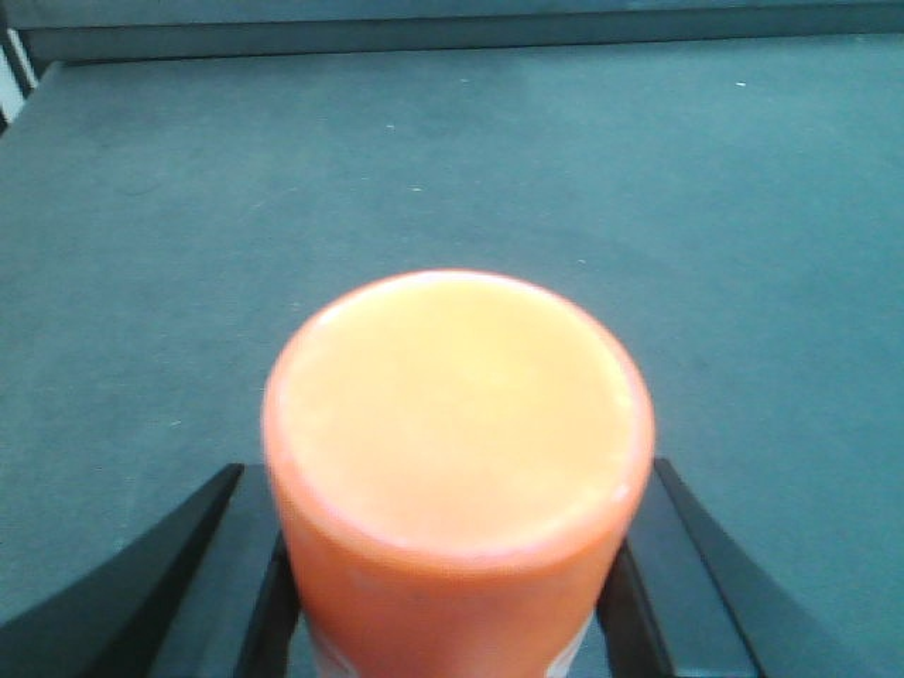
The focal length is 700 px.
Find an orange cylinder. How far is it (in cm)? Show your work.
Position in the image: (459, 452)
Edge pixels: (270, 473), (650, 473)
Size in pixels = 650 − 270 = 380 px
Actual size ≈ 4.3 cm
Depth = focal length × actual size ÷ size in pixels = 700 × 4.3 ÷ 380 = 7.9 cm
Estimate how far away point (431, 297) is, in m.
0.10
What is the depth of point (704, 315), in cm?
54.4
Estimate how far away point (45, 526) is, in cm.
42.2
